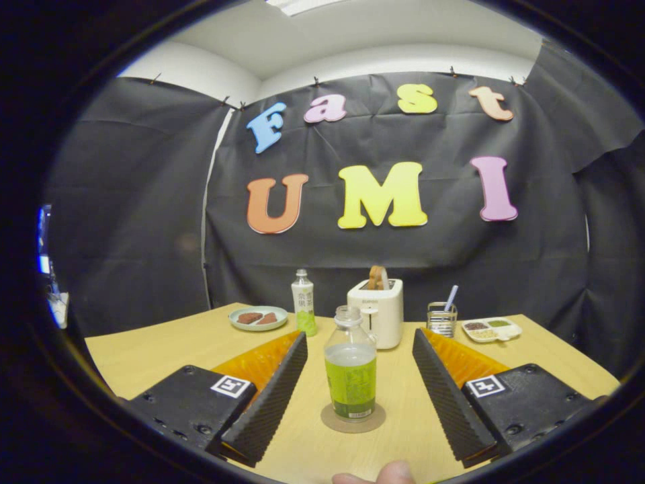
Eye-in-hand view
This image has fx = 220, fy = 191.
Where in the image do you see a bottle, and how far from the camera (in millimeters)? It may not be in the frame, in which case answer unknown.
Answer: column 351, row 366, 204 mm
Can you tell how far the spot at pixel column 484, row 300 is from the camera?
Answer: 574 mm
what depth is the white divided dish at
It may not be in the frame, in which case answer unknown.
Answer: 405 mm
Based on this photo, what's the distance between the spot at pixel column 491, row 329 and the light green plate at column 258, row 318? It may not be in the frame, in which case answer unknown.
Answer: 741 mm
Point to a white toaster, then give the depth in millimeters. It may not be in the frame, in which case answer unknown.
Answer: column 378, row 310, 450 mm
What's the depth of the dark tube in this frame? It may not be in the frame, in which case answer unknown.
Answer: unknown
